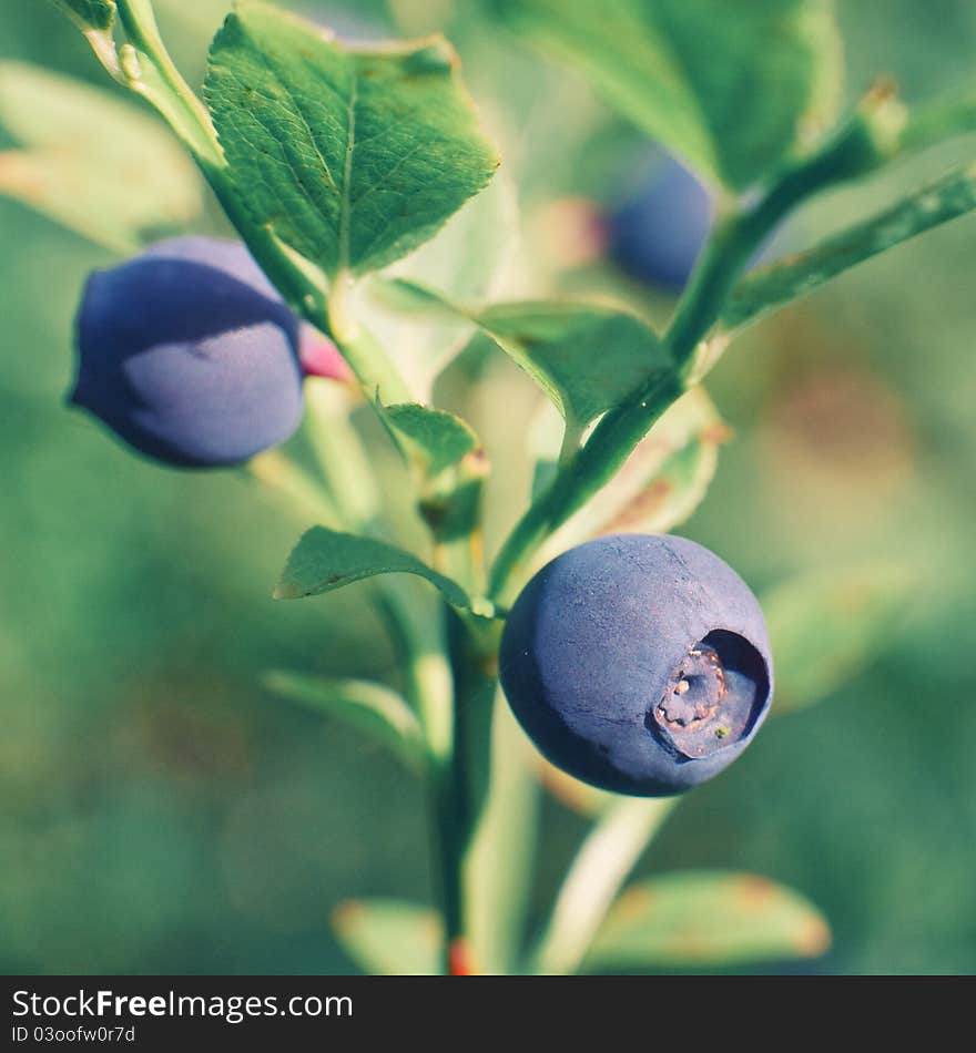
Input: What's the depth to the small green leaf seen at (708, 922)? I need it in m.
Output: about 0.078m
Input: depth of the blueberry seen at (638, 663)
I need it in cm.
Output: about 5.2cm
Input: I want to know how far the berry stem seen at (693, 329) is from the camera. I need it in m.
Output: about 0.049m
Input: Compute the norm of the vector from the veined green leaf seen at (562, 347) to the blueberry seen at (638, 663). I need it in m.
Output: about 0.010m
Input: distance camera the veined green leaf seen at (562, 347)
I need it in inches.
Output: about 1.9in
